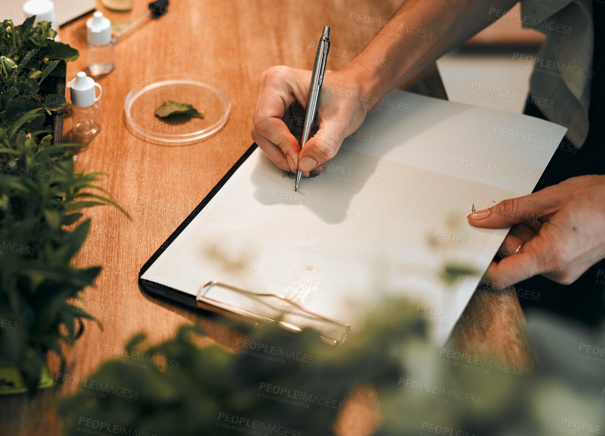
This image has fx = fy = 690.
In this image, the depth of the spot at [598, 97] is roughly 70 cm.
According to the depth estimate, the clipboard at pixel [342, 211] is 53 cm from the camera.
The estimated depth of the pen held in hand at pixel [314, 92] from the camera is 55 cm.
